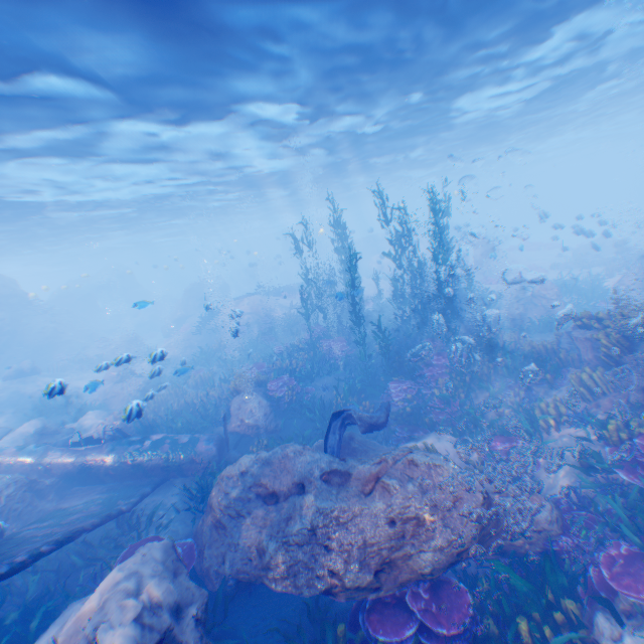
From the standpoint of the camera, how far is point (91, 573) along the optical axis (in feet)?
24.9

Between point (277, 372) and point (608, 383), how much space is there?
1186 centimetres

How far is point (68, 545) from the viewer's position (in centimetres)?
779

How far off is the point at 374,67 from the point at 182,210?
2523cm

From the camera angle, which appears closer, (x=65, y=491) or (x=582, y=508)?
(x=582, y=508)

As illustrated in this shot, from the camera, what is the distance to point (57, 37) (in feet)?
26.9

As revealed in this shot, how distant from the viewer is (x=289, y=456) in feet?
24.3

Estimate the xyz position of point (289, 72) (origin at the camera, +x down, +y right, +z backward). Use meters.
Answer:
(-9.29, -1.22, -12.02)

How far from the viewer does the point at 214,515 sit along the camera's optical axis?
7086mm

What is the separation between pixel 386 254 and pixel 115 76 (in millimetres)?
12172

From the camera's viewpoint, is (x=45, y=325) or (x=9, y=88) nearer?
(x=9, y=88)

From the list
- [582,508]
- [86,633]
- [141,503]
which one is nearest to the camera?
[86,633]

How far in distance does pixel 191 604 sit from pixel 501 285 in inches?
1073

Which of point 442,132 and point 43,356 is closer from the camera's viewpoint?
point 442,132

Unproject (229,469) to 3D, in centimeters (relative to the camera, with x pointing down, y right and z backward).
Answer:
(342, -214, -748)

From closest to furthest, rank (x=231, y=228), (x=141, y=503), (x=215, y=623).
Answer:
(x=215, y=623) < (x=141, y=503) < (x=231, y=228)

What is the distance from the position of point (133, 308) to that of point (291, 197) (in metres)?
26.4

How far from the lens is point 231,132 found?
1617cm

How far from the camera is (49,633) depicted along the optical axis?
5082mm

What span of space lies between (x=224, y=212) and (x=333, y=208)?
2502cm

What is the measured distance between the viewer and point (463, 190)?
3110 inches

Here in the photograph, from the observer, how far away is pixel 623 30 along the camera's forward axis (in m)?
14.3

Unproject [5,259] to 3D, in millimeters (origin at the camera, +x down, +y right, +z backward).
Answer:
(-7452, -37500, -38156)
